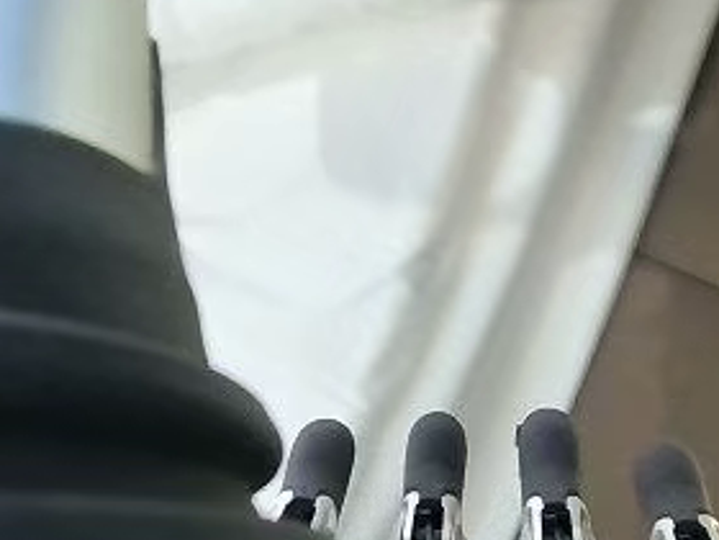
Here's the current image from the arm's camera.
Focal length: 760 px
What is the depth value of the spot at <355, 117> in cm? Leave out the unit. 46.0
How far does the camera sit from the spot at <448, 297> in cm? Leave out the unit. 44.9
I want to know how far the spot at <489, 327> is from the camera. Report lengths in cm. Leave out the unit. 46.6
